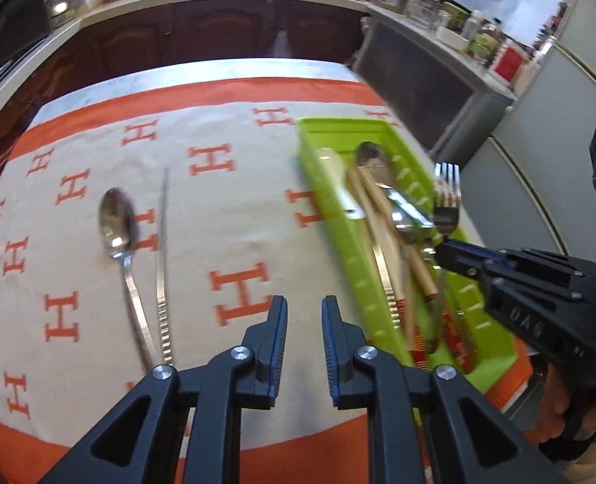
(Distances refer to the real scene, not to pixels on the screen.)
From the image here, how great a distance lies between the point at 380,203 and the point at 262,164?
0.13 metres

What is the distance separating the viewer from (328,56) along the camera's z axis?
2.843 feet

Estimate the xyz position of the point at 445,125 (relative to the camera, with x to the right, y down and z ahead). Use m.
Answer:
(0.417, -0.327, 0.593)

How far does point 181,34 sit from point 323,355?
3.256 feet

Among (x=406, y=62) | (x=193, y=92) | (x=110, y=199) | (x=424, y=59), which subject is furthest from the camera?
(x=406, y=62)

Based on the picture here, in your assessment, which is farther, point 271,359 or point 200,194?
point 200,194

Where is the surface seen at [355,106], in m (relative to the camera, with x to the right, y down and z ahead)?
(0.089, -0.211, 0.360)

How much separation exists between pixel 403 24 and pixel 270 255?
0.87 meters

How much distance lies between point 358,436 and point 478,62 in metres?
0.97

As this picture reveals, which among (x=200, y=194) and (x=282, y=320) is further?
(x=200, y=194)

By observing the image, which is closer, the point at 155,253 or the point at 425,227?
the point at 155,253

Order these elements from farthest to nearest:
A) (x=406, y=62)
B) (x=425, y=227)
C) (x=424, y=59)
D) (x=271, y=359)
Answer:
(x=406, y=62) > (x=424, y=59) > (x=425, y=227) > (x=271, y=359)

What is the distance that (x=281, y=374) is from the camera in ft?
0.56

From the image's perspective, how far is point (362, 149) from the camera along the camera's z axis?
266 mm

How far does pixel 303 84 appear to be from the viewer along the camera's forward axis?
368 millimetres

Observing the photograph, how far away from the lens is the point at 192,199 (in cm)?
22.9

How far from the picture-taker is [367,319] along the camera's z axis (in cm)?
19.2

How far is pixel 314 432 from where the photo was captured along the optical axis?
0.15 m

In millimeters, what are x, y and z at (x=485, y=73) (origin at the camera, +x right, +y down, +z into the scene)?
(560, -503, 497)

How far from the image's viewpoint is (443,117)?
592 mm

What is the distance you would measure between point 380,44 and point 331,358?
1038 millimetres

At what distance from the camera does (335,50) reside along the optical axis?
84.8 centimetres

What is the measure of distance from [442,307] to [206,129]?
31.4cm
